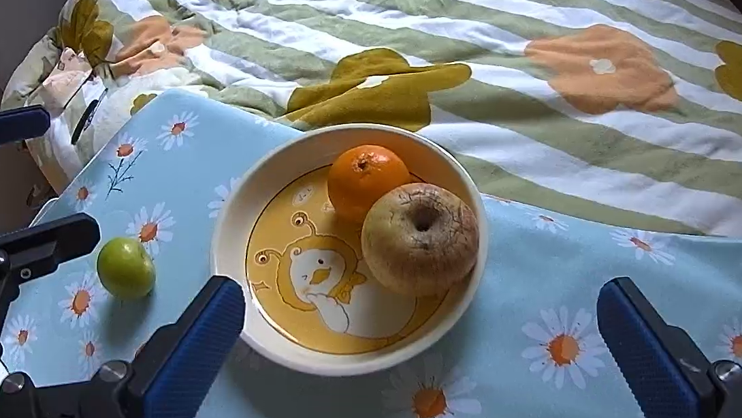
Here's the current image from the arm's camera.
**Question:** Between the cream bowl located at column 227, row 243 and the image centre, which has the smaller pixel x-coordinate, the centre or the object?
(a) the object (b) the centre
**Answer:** (a)

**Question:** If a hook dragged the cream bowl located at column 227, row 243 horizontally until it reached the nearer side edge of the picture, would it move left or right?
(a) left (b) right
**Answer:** (a)

